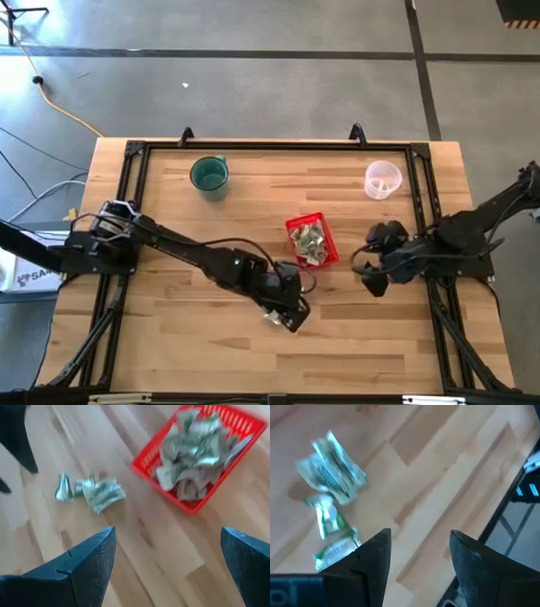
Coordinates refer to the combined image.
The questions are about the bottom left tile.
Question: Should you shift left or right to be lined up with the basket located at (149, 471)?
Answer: left

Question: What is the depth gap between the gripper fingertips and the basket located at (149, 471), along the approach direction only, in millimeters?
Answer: 198mm

